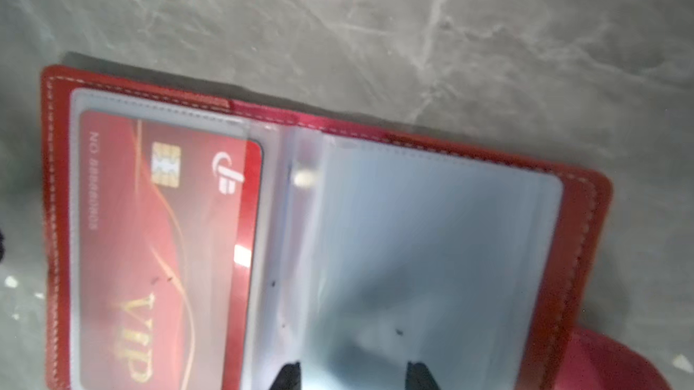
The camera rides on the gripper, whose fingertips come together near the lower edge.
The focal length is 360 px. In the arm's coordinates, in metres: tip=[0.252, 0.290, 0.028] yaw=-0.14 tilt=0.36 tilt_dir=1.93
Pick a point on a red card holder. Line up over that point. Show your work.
Red card holder: at (586, 199)
Going straight down, the gripper lands at: (351, 353)
Gap right in the image ≈ 0.060 m
Gap up in the image ≈ 0.045 m
Image right, in the arm's axes = (cos(yaw), sin(yaw)) = (cos(-0.14), sin(-0.14)) = (0.990, -0.140)
Image up, in the arm's axes = (-sin(yaw), cos(yaw)) = (0.140, 0.990)
Move = gap right × image right + gap up × image up = 0.060 × (0.990, -0.140) + 0.045 × (0.140, 0.990) = (0.066, 0.036) m
Target = tip + move = (0.252, 0.290) + (0.066, 0.036) = (0.318, 0.326) m
Distance to move = √(0.066² + 0.036²) = 0.075 m
Lined up before moving (within 0.02 m)? 0.075 ≥ 0.02, so no
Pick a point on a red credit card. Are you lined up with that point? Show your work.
Red credit card: at (170, 181)
Going straight down, the gripper lands at: (351, 353)
Gap right in the image ≈ -0.053 m
Gap up in the image ≈ 0.047 m
Image right, in the arm's axes = (cos(yaw), sin(yaw)) = (cos(-0.14), sin(-0.14)) = (0.990, -0.140)
Image up, in the arm's axes = (-sin(yaw), cos(yaw)) = (0.140, 0.990)
Move = gap right × image right + gap up × image up = -0.053 × (0.990, -0.140) + 0.047 × (0.140, 0.990) = (-0.046, 0.054) m
Target = tip + move = (0.252, 0.290) + (-0.046, 0.054) = (0.206, 0.344) m
Distance to move = √((-0.046)² + 0.054²) = 0.071 m
Lined up (within 0.02 m)? 0.071 ≥ 0.02, so no
